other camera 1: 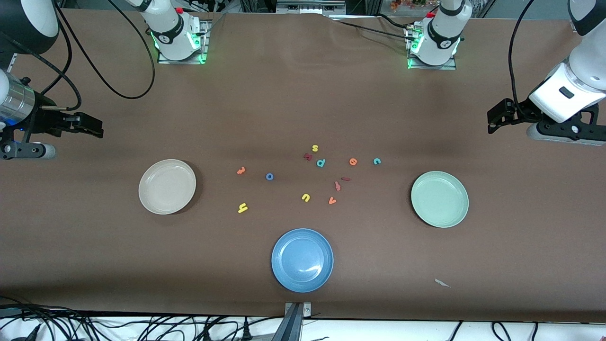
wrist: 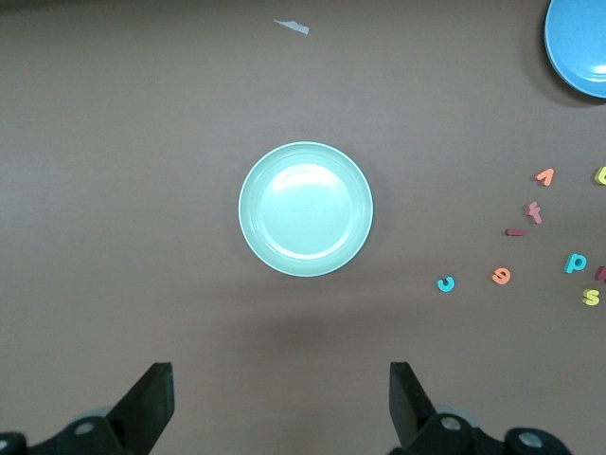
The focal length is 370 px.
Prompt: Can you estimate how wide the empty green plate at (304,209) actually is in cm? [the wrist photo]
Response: 19.9

